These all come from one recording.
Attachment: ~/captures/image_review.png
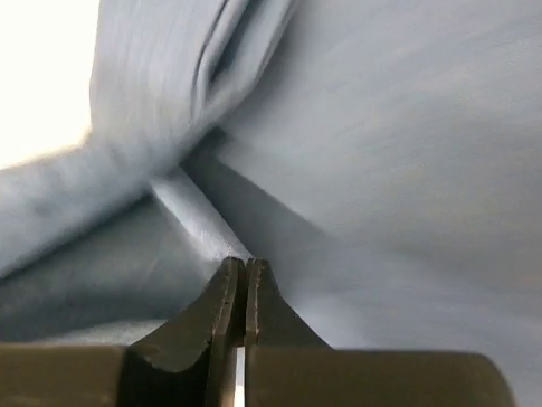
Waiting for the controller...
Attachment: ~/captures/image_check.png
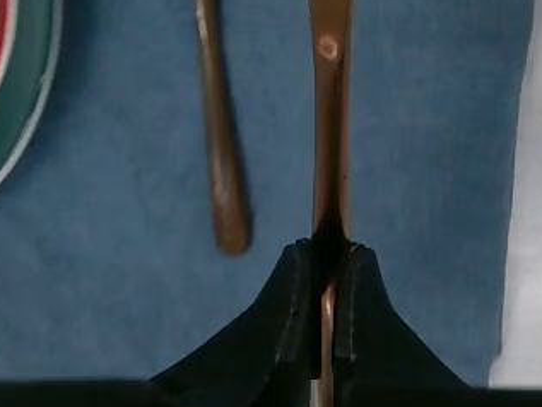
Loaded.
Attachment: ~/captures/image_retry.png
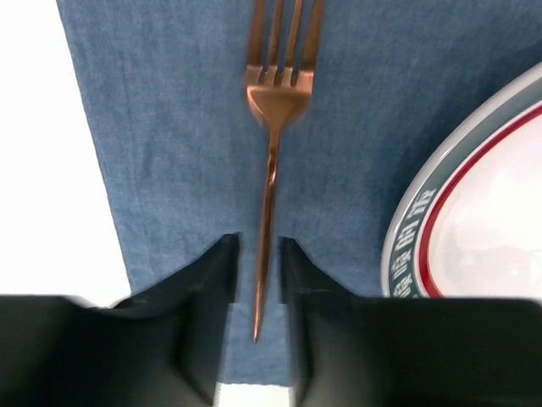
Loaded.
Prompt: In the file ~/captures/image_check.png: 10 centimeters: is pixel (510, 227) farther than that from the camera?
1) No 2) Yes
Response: 2

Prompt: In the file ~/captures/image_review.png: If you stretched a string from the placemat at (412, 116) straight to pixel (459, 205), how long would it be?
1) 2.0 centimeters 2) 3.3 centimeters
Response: 2

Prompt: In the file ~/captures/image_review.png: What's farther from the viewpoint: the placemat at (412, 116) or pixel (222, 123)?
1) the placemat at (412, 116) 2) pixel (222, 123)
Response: 2

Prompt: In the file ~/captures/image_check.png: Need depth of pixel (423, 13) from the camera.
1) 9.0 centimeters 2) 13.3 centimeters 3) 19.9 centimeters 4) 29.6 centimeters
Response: 3

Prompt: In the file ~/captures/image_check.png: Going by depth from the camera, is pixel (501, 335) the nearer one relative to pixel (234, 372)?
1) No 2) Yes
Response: 1

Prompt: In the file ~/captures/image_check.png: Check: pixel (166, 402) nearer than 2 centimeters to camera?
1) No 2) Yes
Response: 1

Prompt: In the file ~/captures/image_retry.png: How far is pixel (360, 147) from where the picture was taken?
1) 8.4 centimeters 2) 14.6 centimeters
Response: 2

